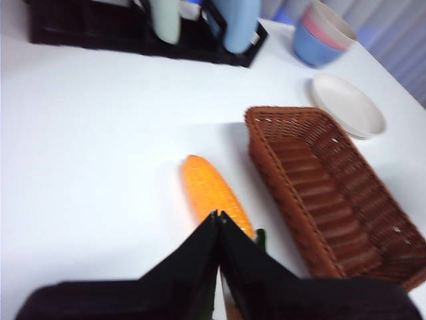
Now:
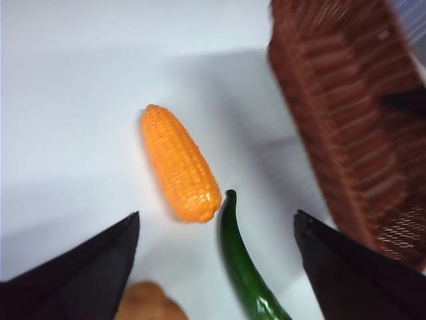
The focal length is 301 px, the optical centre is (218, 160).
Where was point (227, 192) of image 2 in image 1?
[257, 231]
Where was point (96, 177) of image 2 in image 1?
[144, 215]
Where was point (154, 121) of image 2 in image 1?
[194, 167]
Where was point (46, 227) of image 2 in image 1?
[105, 257]
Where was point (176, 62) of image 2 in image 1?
[208, 120]
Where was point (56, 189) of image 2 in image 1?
[113, 224]
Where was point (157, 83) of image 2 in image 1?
[193, 137]
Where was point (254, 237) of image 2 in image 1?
hidden
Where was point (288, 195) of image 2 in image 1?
hidden
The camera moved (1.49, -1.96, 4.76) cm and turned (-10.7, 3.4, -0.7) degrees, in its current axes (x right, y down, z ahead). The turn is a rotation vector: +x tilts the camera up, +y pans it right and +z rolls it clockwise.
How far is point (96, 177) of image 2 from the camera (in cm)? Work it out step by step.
Match in image 1: (144, 215)
Lens distortion: small
With the camera's turn undone = (144, 215) rotated by (10.7, -3.4, 0.7) degrees = (126, 158)
Disparity in x = 126 - 96 = 30 px
Pixels from centre = 126 - 218 = -92 px
Depth = (focal length · move right - pixels from centre · move ahead) / disparity = (301 · 1.49 - (-92) · 4.76) / 30 = (448.49 - (-437.92)) / 30 = 886.41 / 30 = 29.5 cm
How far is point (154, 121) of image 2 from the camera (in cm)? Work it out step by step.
Match in image 1: (194, 167)
Lens distortion: small
With the camera's turn undone = (194, 167) rotated by (10.7, -3.4, 0.7) degrees = (176, 110)
Disparity in x = 176 - 154 = 22 px
Pixels from centre = 176 - 218 = -42 px
Depth = (focal length · move right - pixels from centre · move ahead) / disparity = (301 · 1.49 - (-42) · 4.76) / 22 = (448.49 - (-199.92)) / 22 = 648.41 / 22 = 29.5 cm
